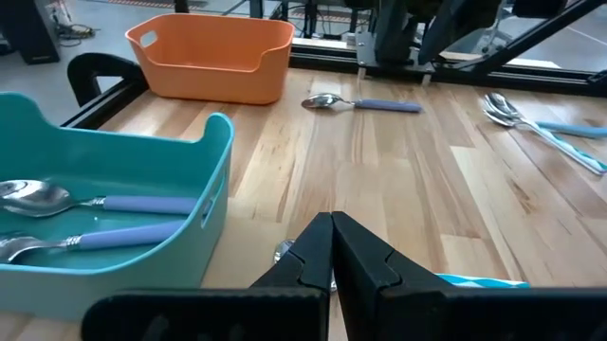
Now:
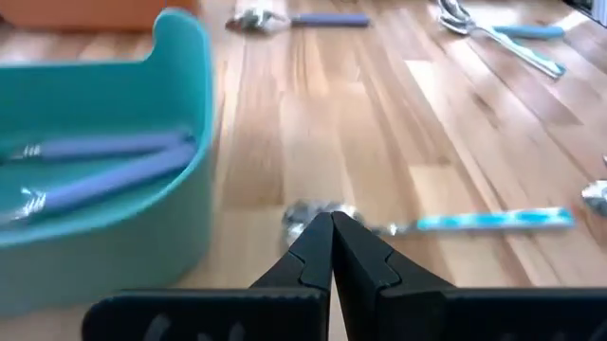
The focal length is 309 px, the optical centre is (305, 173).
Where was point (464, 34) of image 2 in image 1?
[508, 126]
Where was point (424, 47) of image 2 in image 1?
[469, 135]
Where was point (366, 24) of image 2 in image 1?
[418, 111]
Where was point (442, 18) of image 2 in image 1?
[488, 111]
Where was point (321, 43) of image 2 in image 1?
[377, 123]
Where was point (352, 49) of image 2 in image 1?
[403, 131]
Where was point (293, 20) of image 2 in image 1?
[356, 103]
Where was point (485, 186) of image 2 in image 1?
[510, 261]
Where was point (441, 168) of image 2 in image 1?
[470, 238]
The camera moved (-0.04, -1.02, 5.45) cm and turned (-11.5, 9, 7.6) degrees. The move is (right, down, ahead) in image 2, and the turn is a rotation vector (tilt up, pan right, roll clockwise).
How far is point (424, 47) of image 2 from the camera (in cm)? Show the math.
In image 1: (469, 135)
Lens distortion: small
Corrected for the turn = (469, 135) rotated by (11.5, -9, -7.6) degrees = (407, 56)
Parallax in x = 407 - 424 = -17 px
Pixels from centre = 407 - 305 = 102 px
Depth = (focal length · move right - pixels from centre · move ahead) / parallax = (309 · (-0.04) - 102 · 5.45) / (-17) = (-12.36 - 555.9) / (-17) = -568.26 / (-17) = 33.4 cm
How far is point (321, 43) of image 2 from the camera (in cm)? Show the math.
In image 1: (377, 123)
Lens distortion: small
Corrected for the turn = (377, 123) rotated by (11.5, -9, -7.6) degrees = (318, 52)
Parallax in y = 52 - 43 = 9 px, too small to triangulate
Estimated depth ≈ 32.6 cm
